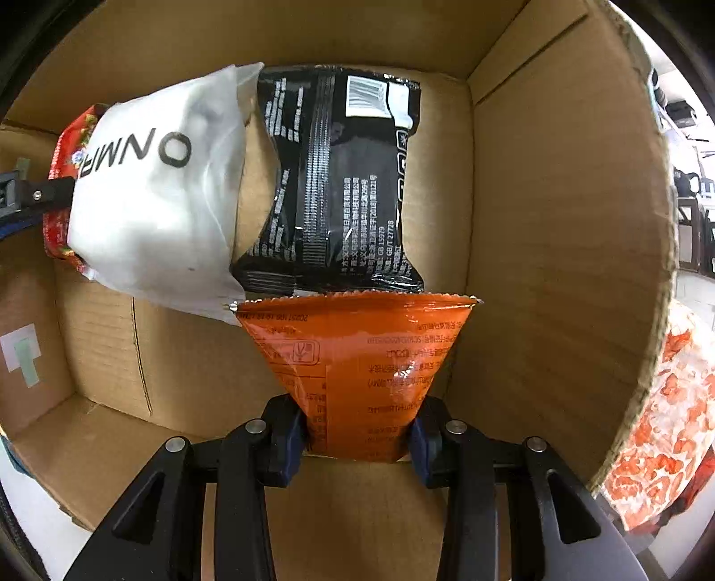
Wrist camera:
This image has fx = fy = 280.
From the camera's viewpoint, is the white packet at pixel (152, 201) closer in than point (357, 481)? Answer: yes
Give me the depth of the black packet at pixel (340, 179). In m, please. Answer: 0.089 m
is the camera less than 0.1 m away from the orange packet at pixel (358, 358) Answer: yes
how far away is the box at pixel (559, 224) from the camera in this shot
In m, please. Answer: 0.063 m
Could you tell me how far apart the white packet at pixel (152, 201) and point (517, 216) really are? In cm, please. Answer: 12.7 cm
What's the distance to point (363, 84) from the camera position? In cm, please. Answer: 8.6 cm
